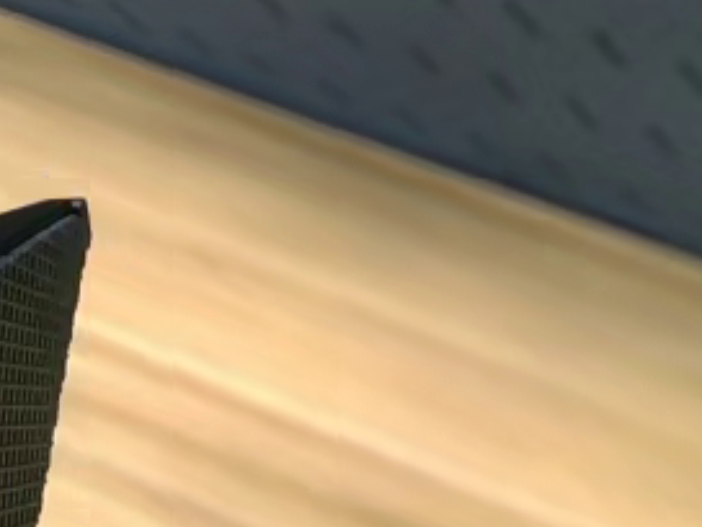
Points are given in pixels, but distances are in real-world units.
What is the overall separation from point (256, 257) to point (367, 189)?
0.044m

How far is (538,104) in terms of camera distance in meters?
0.294

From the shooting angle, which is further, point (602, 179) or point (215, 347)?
point (602, 179)

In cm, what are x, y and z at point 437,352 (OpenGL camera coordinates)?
(2.3, -2.3, -27.5)

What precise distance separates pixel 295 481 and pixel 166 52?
0.509 ft

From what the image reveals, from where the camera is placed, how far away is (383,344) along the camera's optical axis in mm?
274

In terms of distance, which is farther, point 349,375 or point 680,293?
point 680,293

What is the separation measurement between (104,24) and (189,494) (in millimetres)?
168

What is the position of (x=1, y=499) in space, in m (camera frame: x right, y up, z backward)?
(-0.027, -0.018, -0.079)

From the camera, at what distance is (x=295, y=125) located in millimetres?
319

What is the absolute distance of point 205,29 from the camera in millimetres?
317

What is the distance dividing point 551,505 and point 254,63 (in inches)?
6.26

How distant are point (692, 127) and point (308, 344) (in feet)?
0.400

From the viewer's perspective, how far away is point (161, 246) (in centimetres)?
28.1

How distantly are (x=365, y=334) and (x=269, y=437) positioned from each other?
0.132 feet

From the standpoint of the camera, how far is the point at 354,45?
301 millimetres

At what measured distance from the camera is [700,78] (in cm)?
26.9

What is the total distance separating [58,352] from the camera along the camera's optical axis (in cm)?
9.4

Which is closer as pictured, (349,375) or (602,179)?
(349,375)

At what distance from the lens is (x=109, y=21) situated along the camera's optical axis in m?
0.331

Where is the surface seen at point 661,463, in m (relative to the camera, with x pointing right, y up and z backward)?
(0.078, -0.050, -0.266)
